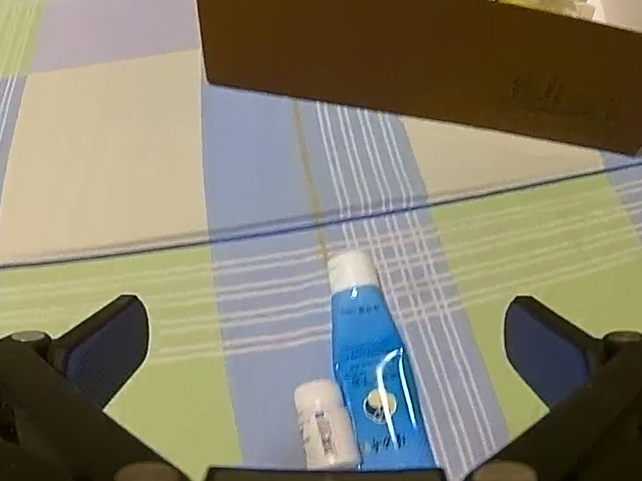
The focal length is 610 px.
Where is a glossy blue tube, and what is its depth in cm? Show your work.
Location: (372, 366)
Endpoints: (335, 374), (406, 355)
Span in pixels = sqrt((406 - 335)^2 + (374 - 355)^2) = 73 px
True span: about 4.1 cm
Depth = focal length * true span / span in pixels = 610 * 4.1 / 73 = 34.3 cm
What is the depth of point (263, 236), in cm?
38.6
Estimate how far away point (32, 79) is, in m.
0.45
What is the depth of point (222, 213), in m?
0.39
